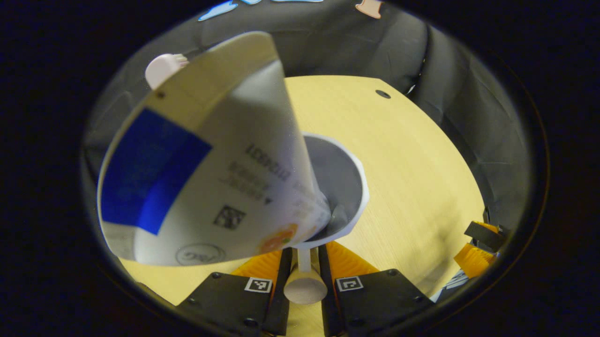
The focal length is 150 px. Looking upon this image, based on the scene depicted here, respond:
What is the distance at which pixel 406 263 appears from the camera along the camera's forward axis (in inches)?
5.80

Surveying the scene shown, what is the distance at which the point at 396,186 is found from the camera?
0.653ft

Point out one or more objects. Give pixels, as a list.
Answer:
- toothpaste [206, 164]
- toothbrush [161, 70]

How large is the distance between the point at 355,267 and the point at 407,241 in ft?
0.518

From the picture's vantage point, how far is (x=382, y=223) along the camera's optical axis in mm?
169

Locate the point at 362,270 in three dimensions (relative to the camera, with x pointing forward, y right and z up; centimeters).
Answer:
(7.5, 4.2, -7.7)

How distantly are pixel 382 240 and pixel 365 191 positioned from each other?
13.7cm

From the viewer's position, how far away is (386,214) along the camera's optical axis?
17.5 cm

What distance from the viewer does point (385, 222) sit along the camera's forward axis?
6.68 inches

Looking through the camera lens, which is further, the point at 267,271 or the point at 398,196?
the point at 398,196

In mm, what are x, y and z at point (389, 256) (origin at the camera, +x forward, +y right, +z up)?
(154, 126, -136)

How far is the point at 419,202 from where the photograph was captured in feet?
0.611

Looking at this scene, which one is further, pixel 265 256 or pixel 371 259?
pixel 371 259

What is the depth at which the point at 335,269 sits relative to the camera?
81 mm

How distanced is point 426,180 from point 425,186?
0.016 metres

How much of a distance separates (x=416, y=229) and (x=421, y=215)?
3.0cm

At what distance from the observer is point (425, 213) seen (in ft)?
0.602

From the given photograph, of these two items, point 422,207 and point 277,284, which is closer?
point 277,284
